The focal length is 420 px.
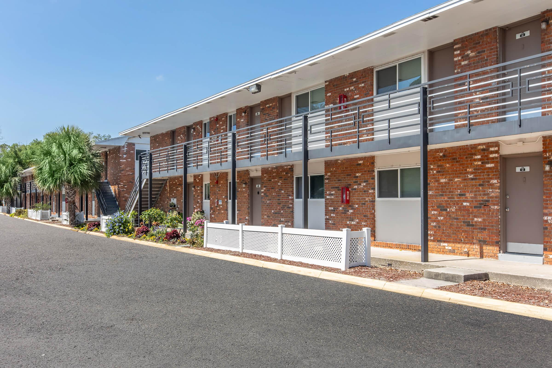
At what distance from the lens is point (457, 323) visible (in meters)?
5.43

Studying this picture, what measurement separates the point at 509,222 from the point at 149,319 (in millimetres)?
8436

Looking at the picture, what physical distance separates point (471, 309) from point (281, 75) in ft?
31.8

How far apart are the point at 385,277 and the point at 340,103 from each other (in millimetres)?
7204

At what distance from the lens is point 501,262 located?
9391 millimetres

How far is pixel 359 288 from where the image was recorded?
25.0 ft

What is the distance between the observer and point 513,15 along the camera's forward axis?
942 cm

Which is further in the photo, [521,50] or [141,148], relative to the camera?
[141,148]

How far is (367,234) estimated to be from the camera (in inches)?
370

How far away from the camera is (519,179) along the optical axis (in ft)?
32.1

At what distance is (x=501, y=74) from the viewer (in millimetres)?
10055

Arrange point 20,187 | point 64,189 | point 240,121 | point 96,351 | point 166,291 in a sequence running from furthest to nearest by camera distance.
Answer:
point 20,187, point 64,189, point 240,121, point 166,291, point 96,351

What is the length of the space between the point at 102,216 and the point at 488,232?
16.8m

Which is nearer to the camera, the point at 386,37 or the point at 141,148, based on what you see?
the point at 386,37

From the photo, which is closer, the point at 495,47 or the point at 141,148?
the point at 495,47

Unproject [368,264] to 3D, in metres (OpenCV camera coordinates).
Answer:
(2.10, 1.84, 9.48)

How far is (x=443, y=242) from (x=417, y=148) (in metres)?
2.60

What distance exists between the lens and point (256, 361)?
4.25 meters

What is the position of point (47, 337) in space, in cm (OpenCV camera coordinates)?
(-276, 186, 504)

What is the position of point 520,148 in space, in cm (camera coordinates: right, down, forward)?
(568, -81, 970)

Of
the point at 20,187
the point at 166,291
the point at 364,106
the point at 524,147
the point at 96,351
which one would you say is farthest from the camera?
the point at 20,187

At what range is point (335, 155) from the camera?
12.0 metres

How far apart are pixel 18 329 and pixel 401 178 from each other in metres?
10.0
